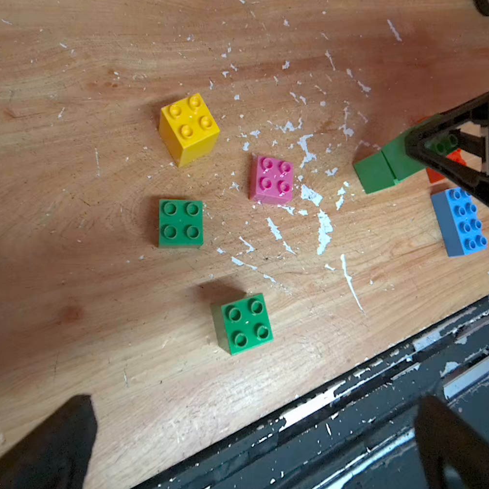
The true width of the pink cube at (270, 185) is 3 cm.
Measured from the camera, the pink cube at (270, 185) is 26 cm away.
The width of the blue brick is 4 cm.
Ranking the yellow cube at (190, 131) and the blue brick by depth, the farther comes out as the blue brick.
